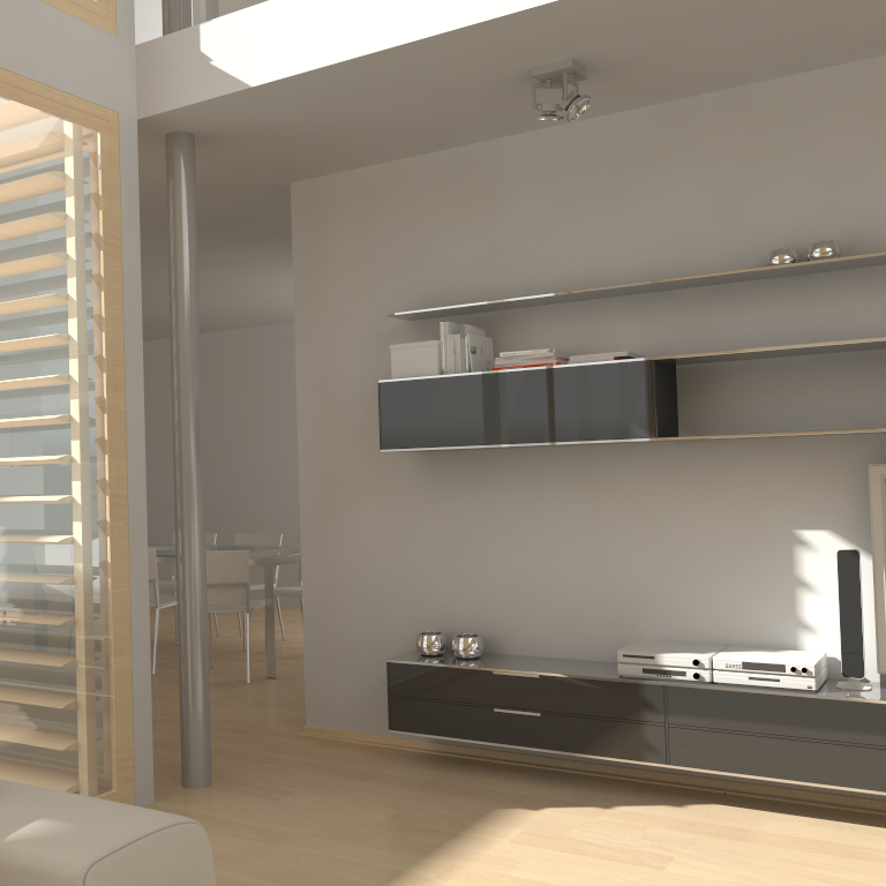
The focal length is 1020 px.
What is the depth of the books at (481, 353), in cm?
434.3
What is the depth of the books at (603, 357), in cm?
402.9
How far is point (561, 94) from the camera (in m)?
3.618
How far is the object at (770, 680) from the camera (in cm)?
371.4
